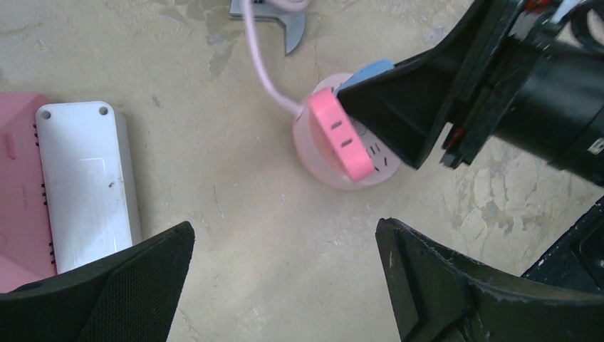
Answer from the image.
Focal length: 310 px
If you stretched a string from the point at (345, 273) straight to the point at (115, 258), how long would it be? roughly 9.4 in
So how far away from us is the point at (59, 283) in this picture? roughly 2.8 in
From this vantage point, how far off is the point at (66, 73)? roughly 9.6 in
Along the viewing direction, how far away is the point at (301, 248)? roughly 11.3 in
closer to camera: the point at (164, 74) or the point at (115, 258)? the point at (115, 258)
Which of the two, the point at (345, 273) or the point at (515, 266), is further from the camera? the point at (515, 266)
